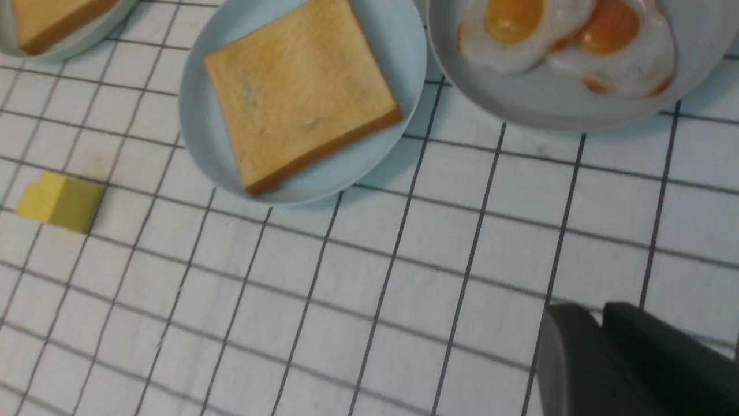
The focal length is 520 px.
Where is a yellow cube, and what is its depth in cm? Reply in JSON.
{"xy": [60, 200], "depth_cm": 39.0}
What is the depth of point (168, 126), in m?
0.427
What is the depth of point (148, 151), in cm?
42.7
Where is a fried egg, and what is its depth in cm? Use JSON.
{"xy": [511, 30], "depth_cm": 34.8}
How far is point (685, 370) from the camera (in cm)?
8.5
